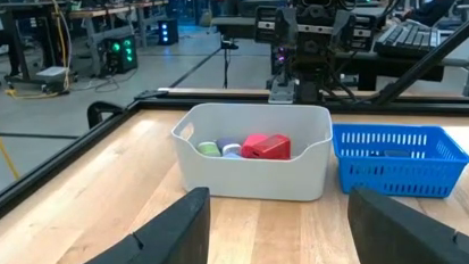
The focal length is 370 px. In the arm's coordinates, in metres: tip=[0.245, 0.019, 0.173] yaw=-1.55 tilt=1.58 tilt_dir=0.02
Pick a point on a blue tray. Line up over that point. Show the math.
Blue tray: at (405, 161)
Spot straight below the gripper: below the picture
Error right in the picture ≈ 0.172 m
Error up in the picture ≈ 0.288 m
Picture right, in the arm's axes = (cos(yaw), sin(yaw)) = (cos(-1.55), sin(-1.55)) = (0.021, -1.000)
Picture up, in the arm's axes = (-sin(yaw), cos(yaw)) = (1.000, 0.021)
Move = error right · picture right + error up · picture up = 0.172 · (0.021, -1.000) + 0.288 · (1.000, 0.021) = (0.292, -0.166) m
Goal = tip + move = (0.245, 0.019) + (0.292, -0.166) = (0.537, -0.147) m
Length of the move = √(0.292² + (-0.166)²) = 0.336 m
Lined up already (within 0.02 m)? 0.336 ≥ 0.02, so no
